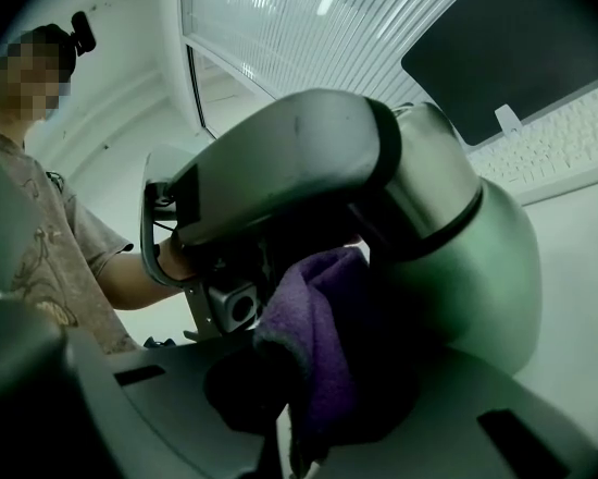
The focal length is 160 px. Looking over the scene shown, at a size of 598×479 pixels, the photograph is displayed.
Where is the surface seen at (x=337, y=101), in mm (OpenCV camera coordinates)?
(9, -34, 33)

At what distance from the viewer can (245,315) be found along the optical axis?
0.119 metres

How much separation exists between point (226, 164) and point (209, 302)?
102 mm

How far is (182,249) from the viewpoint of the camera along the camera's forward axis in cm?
10.2

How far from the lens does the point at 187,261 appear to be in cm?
10.4

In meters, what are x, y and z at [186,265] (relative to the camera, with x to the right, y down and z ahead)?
(-0.078, 0.017, 0.104)

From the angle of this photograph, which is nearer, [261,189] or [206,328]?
[261,189]

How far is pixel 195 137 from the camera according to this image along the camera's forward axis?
1.434 metres

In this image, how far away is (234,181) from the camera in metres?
0.047

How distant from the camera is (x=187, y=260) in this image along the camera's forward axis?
0.104 metres

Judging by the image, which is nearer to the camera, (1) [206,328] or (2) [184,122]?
(1) [206,328]

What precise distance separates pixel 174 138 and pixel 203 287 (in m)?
2.090

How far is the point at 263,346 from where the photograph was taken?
4.7cm

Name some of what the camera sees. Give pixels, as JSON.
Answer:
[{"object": "purple cloth", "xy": [315, 322]}]

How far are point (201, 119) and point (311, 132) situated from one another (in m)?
2.014

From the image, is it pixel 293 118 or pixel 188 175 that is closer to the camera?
pixel 293 118

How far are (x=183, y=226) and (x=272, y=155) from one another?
0.182 ft

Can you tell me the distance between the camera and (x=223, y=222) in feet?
0.176
